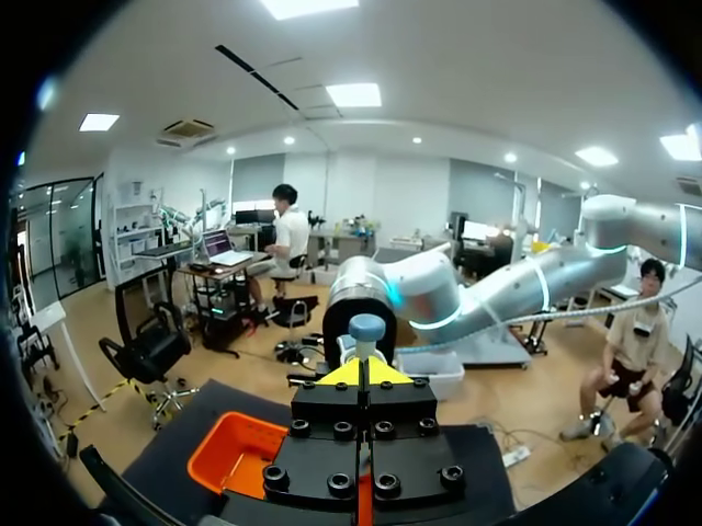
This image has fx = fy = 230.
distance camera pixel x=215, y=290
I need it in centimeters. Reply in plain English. Pixel x=215, y=290 has a depth from the camera of 209.8 cm.
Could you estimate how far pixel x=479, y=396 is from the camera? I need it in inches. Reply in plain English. Pixel x=479, y=396 is at a depth of 54.8 in.
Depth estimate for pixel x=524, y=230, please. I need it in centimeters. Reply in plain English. Pixel x=524, y=230 has a depth from the camera of 152.9 cm.
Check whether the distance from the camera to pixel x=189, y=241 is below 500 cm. yes
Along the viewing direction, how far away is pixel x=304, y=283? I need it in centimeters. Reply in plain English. From the lens, pixel x=304, y=283 is about 352.1 cm away.
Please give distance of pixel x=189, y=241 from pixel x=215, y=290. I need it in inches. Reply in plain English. From pixel x=189, y=241 to pixel x=215, y=290 it is 45.5 in.
